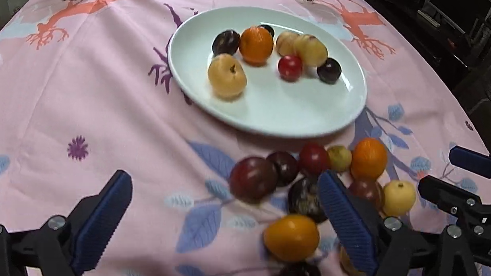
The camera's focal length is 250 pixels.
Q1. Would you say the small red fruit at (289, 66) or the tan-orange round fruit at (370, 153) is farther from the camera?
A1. small red fruit

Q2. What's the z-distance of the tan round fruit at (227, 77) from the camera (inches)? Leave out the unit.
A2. 10.2

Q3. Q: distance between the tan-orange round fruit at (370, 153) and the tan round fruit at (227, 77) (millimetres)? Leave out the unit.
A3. 165

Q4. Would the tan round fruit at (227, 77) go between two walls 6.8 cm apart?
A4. Yes

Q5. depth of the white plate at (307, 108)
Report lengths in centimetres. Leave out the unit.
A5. 27.9

